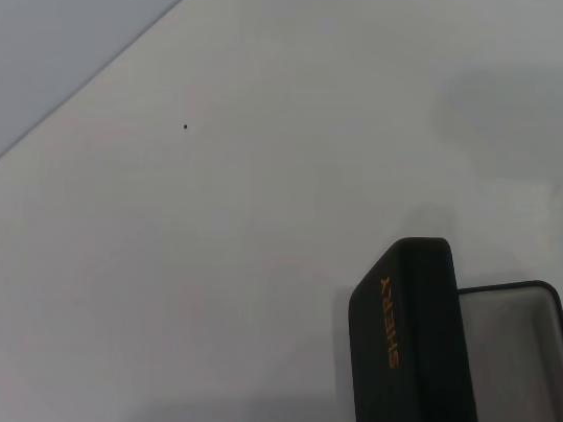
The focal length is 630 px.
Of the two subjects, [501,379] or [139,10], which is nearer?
[501,379]

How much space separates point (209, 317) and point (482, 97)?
18.2 cm

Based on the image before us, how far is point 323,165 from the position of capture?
1.105 ft

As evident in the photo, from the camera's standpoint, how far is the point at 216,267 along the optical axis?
1.102 ft

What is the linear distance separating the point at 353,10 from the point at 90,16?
0.483 ft

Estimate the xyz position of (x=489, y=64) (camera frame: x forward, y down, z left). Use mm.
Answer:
(337, -78, -110)

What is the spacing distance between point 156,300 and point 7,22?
15.9 cm

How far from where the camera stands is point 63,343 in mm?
336

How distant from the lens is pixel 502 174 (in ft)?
1.06

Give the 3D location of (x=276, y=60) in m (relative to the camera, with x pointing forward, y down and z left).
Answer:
(0.365, -0.087, 0.003)

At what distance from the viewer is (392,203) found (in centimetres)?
32.7

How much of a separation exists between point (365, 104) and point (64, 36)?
168mm

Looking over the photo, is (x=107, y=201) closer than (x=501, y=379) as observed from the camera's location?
No

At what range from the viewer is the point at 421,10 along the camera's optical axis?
35.7cm

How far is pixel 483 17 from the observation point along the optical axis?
13.70 inches

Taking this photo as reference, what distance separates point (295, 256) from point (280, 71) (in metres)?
0.11

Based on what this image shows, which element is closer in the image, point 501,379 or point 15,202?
point 501,379

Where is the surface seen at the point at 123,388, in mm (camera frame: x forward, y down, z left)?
(321, 88, 78)

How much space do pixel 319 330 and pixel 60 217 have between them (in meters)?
0.16

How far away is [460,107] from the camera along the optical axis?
13.16 inches

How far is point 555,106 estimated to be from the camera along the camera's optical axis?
32.4 cm
